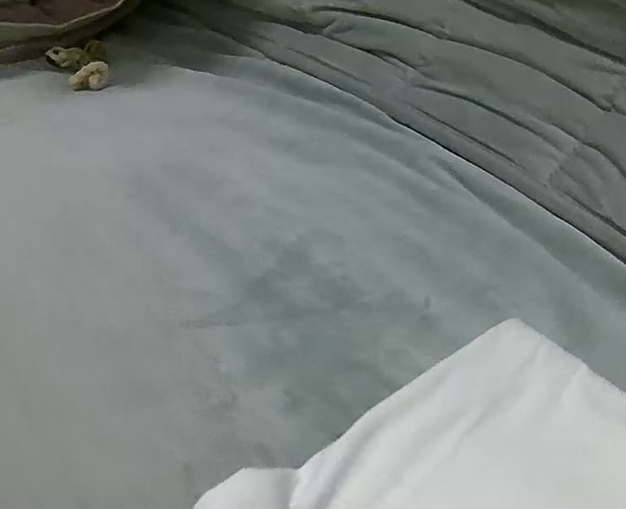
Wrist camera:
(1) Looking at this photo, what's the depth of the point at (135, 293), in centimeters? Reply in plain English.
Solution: In camera coordinates, the point at (135, 293) has a depth of 24.1 centimeters.
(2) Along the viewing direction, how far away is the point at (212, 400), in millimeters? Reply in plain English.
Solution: From the lens, the point at (212, 400) is about 197 millimeters away.
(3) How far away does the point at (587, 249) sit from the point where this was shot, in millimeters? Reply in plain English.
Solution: In this image, the depth of the point at (587, 249) is roughly 303 millimeters.
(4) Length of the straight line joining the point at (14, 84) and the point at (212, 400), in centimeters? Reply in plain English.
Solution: The Euclidean distance from the point at (14, 84) to the point at (212, 400) measures 42.3 centimeters.
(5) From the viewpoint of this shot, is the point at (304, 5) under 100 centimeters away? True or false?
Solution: true
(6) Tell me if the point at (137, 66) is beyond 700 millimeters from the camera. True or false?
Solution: false
